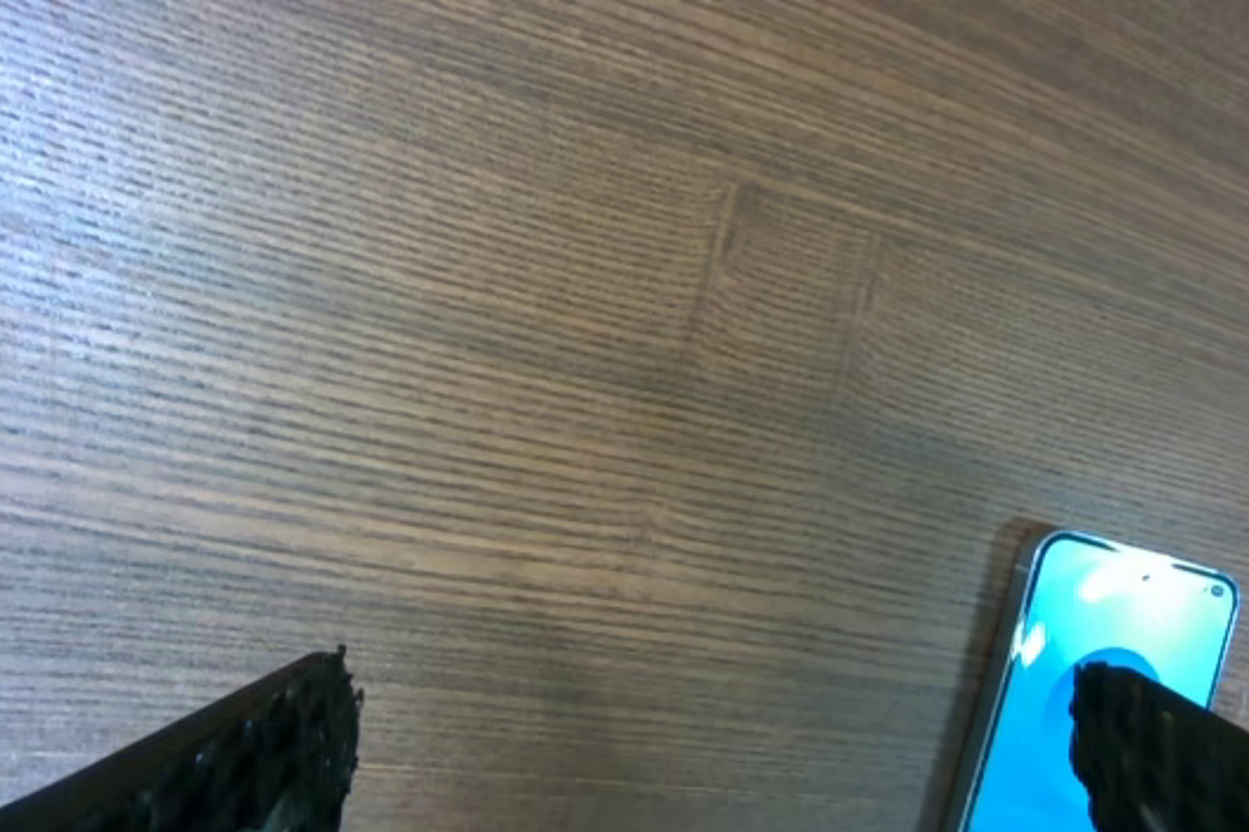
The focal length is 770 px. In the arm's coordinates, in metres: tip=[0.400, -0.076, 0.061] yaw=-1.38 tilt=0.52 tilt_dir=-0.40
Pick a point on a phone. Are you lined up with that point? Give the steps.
Phone: pixel (1119, 605)
Going straight down, the gripper lands at: (620, 571)
Error right in the picture ≈ 0.130 m
Error up in the picture ≈ -0.015 m
Picture right, in the arm's axes = (cos(yaw), sin(yaw)) = (cos(-1.38), sin(-1.38)) = (0.190, -0.982)
Picture up, in the arm's axes = (-sin(yaw), cos(yaw)) = (0.982, 0.190)
Move = error right × picture right + error up × picture up = 0.130 × (0.190, -0.982) + (-0.015) × (0.982, 0.190) = (0.010, -0.131) m
Target = tip + move = (0.400, -0.076) + (0.010, -0.131) = (0.410, -0.207) m
Length of the move = √(0.010² + (-0.131)²) = 0.131 m
Lined up (within 0.02 m)? 0.131 ≥ 0.02, so no
